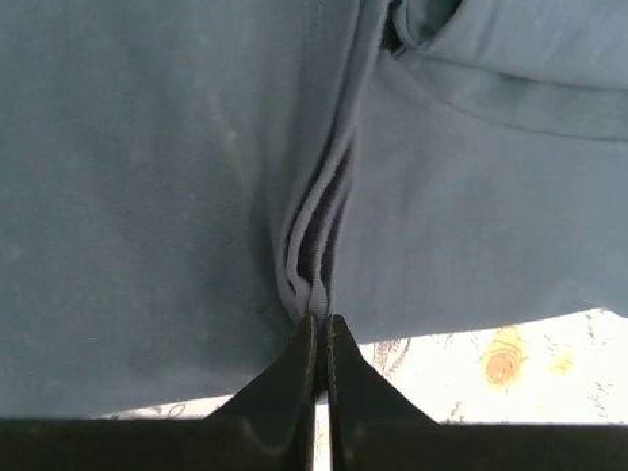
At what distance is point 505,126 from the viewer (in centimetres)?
22.0

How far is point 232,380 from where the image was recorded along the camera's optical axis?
18.8cm

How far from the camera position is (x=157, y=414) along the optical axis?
0.197m

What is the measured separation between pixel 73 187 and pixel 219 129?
0.049 meters

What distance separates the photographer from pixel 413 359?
0.783ft

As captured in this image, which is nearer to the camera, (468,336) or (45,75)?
(45,75)

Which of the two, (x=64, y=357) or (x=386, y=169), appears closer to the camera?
(x=64, y=357)

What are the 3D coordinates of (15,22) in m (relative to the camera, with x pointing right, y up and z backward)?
(-0.084, 0.060, -0.151)

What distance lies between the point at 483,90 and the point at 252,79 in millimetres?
95

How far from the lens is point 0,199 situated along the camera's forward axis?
158 millimetres

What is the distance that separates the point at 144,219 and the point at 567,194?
0.600ft

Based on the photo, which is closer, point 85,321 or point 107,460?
point 107,460

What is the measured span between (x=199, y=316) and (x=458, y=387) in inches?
5.34

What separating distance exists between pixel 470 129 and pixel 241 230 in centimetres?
10.2

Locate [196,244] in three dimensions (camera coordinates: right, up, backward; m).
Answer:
(-0.039, -0.003, -0.178)

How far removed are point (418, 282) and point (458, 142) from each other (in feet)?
0.193

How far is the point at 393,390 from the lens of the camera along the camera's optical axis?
0.086 metres

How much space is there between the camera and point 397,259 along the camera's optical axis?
215mm

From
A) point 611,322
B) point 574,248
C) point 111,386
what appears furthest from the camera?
point 611,322

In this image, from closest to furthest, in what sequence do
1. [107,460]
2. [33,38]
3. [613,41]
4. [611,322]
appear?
1. [107,460]
2. [33,38]
3. [613,41]
4. [611,322]

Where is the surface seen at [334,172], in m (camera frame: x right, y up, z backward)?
(0.006, 0.018, -0.156)

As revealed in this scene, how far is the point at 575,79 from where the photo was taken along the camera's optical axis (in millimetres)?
213

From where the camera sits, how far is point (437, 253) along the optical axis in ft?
0.725
